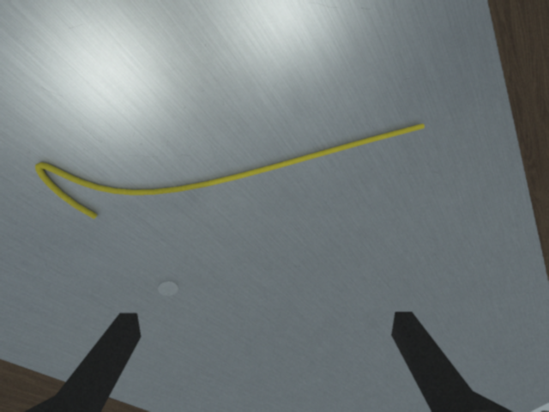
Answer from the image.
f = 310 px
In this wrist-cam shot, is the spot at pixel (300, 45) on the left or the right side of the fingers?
Right.

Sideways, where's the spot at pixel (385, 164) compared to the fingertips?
Right by 140 millimetres.

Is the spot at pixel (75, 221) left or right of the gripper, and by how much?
Left by 203 millimetres.

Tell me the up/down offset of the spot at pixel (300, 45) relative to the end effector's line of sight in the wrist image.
Up by 127 millimetres.

